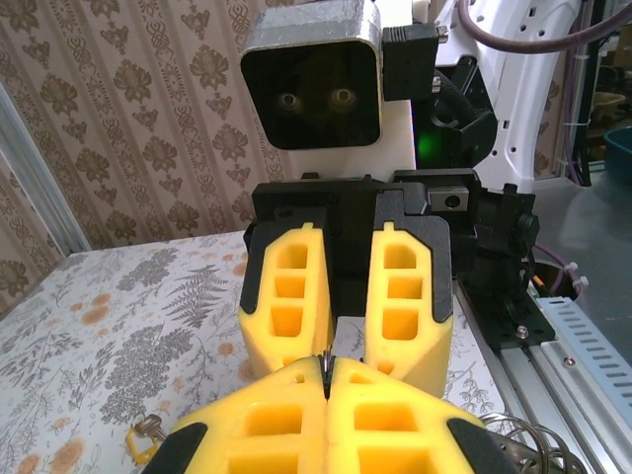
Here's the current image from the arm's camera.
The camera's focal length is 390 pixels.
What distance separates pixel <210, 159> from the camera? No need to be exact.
29 in

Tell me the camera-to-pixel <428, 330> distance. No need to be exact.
4 in

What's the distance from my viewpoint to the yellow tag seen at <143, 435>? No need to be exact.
15 in

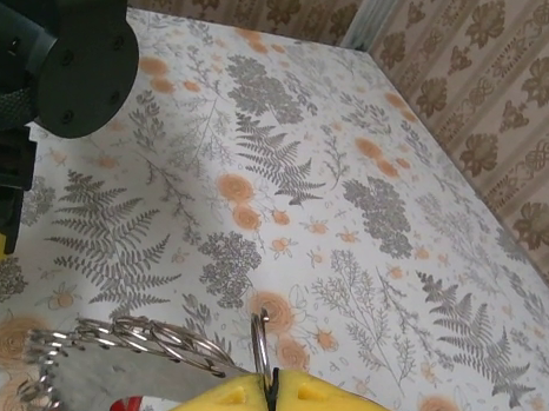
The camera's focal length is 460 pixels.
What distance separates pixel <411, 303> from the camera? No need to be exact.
18 in

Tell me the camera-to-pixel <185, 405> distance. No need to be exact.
3 in

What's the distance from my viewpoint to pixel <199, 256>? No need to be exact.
16 in

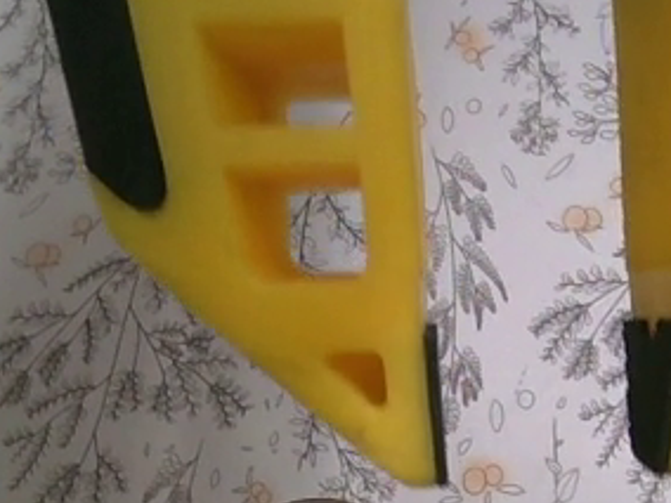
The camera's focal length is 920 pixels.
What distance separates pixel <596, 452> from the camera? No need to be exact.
11 in

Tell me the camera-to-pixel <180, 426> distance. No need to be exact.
13 in

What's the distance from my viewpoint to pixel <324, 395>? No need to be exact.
3 in

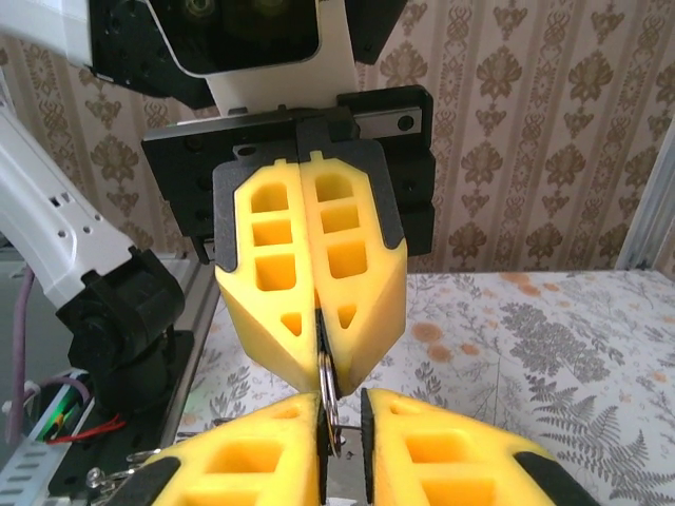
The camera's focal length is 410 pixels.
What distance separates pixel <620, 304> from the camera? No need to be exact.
23 in

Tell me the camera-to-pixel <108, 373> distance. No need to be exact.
13 in

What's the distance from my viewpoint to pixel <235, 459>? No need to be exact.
3 in

